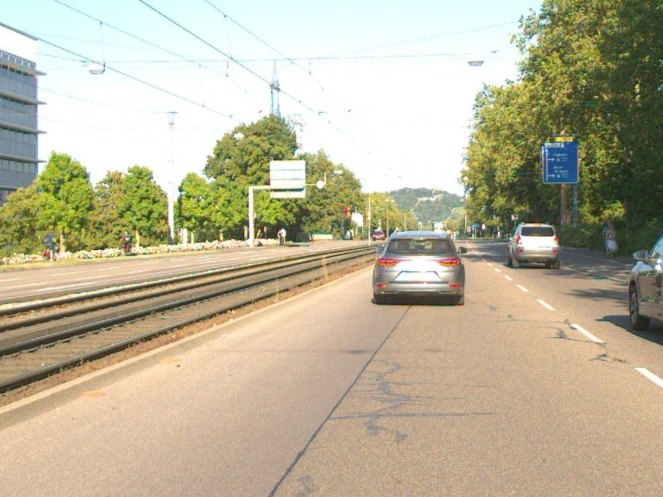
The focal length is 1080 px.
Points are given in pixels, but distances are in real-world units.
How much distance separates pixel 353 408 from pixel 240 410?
0.94 meters

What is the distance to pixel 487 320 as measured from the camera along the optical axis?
18.6 metres

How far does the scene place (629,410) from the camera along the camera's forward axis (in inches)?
364

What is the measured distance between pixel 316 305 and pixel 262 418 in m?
12.6

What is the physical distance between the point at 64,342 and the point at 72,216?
5949cm

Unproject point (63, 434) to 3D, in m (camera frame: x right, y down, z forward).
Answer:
(-1.93, 1.28, 8.06)

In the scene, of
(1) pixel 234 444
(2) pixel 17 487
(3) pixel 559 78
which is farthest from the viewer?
(3) pixel 559 78

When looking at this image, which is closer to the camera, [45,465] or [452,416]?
[45,465]

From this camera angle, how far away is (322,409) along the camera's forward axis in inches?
361

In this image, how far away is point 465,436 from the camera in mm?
8060

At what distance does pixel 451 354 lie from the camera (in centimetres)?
1331

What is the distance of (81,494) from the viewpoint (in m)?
6.28

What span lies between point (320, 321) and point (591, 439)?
34.1 ft

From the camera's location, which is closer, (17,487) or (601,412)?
(17,487)

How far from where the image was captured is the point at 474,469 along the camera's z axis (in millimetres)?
6965

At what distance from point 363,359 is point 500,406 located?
3602mm

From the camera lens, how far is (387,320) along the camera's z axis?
18.2 m

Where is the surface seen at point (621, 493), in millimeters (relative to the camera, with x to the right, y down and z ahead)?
(1700, 1373, 6285)

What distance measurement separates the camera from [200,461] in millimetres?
7224

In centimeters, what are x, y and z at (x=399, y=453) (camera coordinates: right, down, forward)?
(46, 132, 737)

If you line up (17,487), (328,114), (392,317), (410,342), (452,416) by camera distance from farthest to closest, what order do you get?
(328,114), (392,317), (410,342), (452,416), (17,487)

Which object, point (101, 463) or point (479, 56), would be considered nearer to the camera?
point (101, 463)

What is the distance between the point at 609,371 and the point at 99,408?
222 inches
